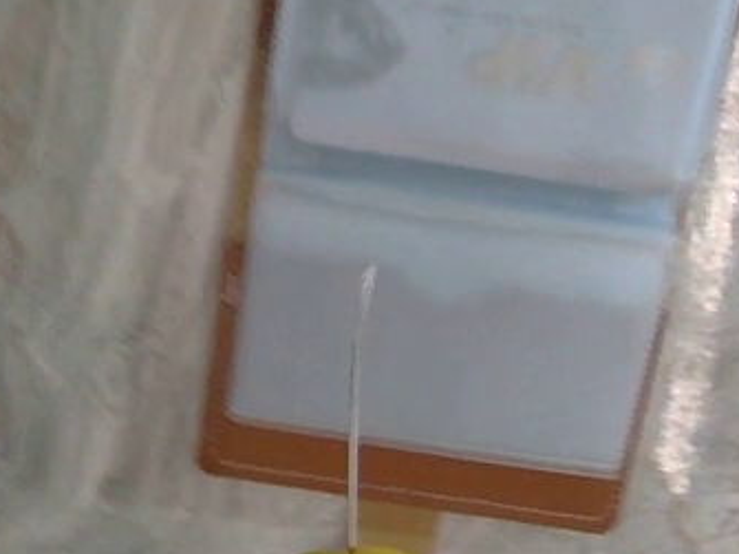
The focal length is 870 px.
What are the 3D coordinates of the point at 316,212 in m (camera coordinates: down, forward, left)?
(-0.014, 0.194, 0.012)

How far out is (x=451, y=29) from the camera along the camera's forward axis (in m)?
0.185

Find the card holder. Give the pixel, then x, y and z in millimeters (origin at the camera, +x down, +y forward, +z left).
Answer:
(504, 502), at (55, 212, -33)

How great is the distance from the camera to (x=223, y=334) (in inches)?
8.17

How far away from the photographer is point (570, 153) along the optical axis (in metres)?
0.192

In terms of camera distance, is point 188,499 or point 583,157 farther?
point 188,499

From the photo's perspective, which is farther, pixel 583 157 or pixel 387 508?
pixel 387 508

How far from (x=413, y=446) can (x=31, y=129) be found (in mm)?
117

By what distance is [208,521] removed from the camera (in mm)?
223

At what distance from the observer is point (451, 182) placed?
0.194 meters

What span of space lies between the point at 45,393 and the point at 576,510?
0.135m

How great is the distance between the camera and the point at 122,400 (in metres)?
0.214

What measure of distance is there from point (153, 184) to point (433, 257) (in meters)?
0.068

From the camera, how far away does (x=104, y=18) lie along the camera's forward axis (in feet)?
0.633

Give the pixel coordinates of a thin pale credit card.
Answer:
[356,387]

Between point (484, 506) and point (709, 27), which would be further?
point (484, 506)

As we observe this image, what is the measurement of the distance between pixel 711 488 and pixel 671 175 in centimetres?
8.5

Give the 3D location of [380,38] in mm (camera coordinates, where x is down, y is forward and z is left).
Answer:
(-51, 185, -2)

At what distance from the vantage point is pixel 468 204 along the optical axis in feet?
0.638
